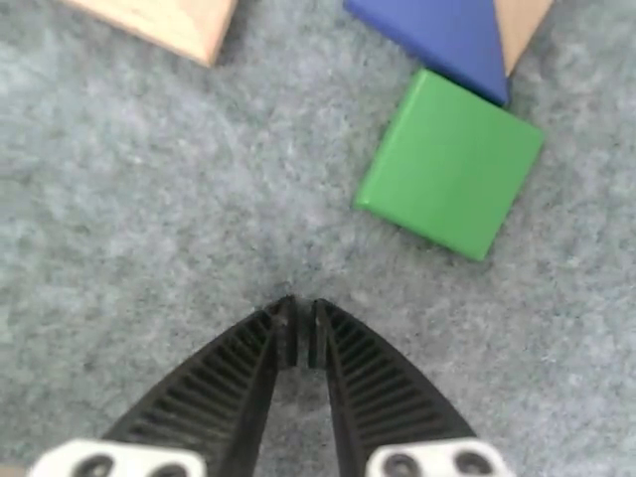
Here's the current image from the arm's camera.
Camera distance of the green square at (449, 164)? Tell me briefly.
About 110 millimetres from the camera.

Check whether the distance from the camera to point (34, 88) exceeds 70 millimetres. Return a boolean.
True

I need to know: is point (209, 210) over 83 millimetres from the camera? Return a boolean.
True

How far does the camera sit from point (165, 393)? Tell me briefly.
89 millimetres or so.

How far does point (507, 391) lie from the point of view of this shot? Tell me briefly.
Somewhere near 137 millimetres.

please estimate depth for point (204, 336)
Tell me briefly.
Somewhere near 116 millimetres.

need distance point (204, 336) to the green square at (449, 164)
Answer in a sentence.
It comes to 75 millimetres.

